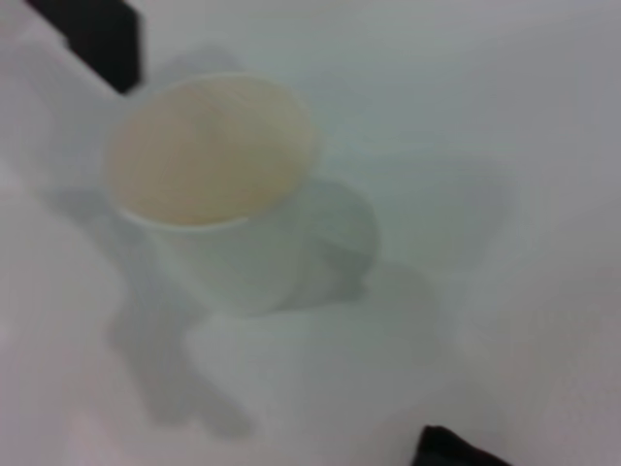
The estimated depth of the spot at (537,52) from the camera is 33.9 centimeters.
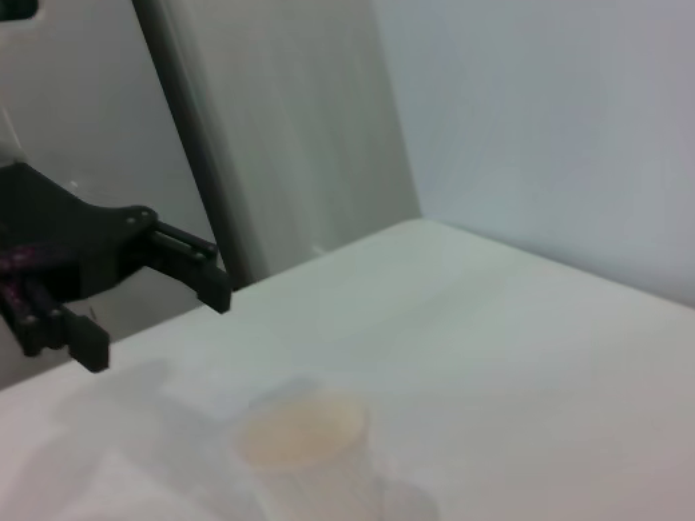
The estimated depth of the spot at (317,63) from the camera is 148.1 centimeters.
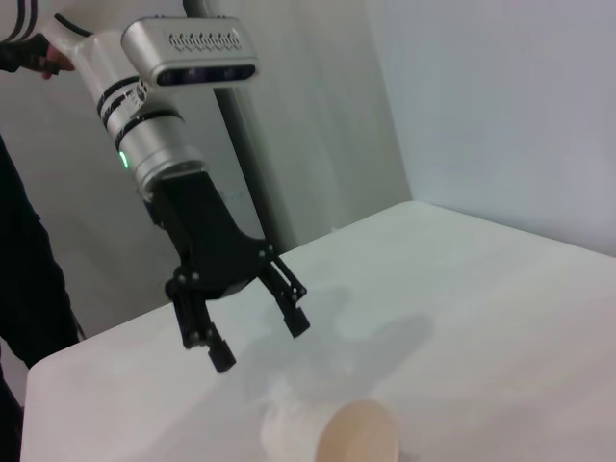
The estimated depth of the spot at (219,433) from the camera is 51.7 centimeters.
